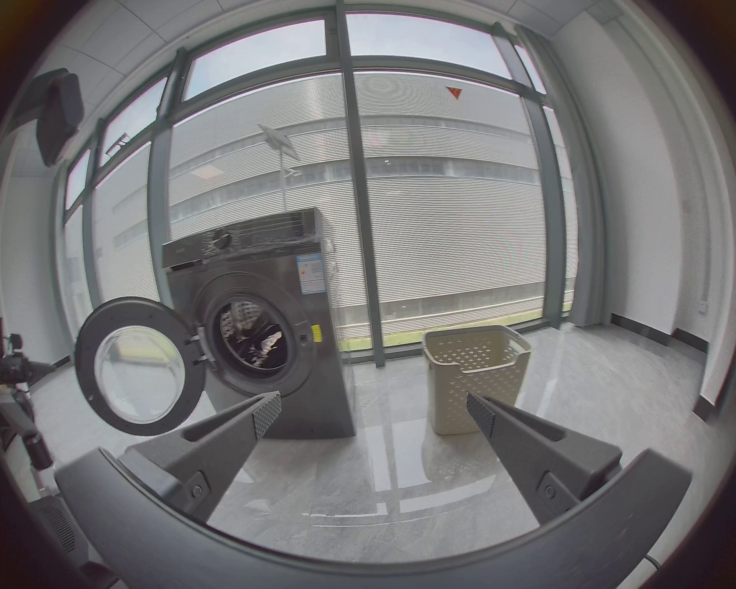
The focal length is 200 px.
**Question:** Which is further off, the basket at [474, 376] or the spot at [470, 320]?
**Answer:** The spot at [470, 320].

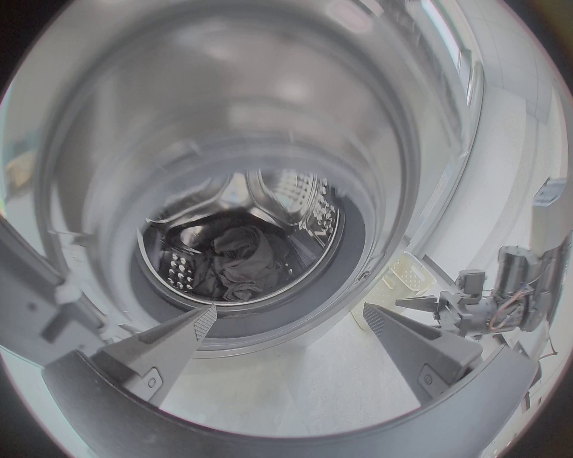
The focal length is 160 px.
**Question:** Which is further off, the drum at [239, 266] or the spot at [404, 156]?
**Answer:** The drum at [239, 266].

